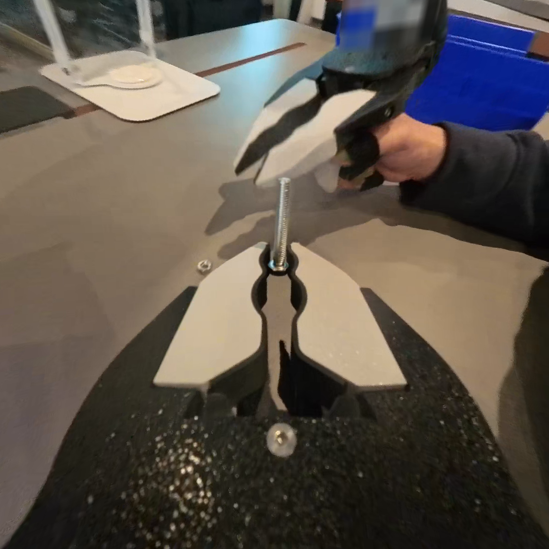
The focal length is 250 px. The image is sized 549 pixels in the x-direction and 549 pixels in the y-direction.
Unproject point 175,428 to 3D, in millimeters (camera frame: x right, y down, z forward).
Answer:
(-20, 31, 53)

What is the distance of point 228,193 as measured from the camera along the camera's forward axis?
0.845ft

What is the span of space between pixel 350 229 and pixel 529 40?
507mm

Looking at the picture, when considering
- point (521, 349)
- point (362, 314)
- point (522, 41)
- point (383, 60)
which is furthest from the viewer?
point (522, 41)

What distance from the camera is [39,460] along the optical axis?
13.3 centimetres

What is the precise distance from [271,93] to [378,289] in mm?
377

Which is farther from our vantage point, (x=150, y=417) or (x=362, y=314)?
(x=362, y=314)

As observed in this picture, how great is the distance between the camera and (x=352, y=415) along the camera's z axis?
0.058 m

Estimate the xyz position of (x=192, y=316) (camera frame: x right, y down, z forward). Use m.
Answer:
(-0.027, 0.013, 0.084)

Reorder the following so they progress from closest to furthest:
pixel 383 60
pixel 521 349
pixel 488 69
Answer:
1. pixel 383 60
2. pixel 521 349
3. pixel 488 69

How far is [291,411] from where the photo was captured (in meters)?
0.154

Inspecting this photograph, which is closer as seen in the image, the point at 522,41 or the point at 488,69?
the point at 488,69

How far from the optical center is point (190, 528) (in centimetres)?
4.2

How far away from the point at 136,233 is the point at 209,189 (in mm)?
84

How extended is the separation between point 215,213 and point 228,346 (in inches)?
7.46

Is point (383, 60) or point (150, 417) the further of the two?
point (383, 60)

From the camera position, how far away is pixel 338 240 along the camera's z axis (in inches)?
9.26

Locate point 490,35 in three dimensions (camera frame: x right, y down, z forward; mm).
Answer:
(362, -403, 401)

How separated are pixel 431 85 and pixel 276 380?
427mm

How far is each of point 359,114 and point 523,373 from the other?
0.210 m

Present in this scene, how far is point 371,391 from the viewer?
6.4 centimetres

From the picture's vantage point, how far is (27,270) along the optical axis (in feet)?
0.626

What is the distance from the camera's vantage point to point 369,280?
0.699ft
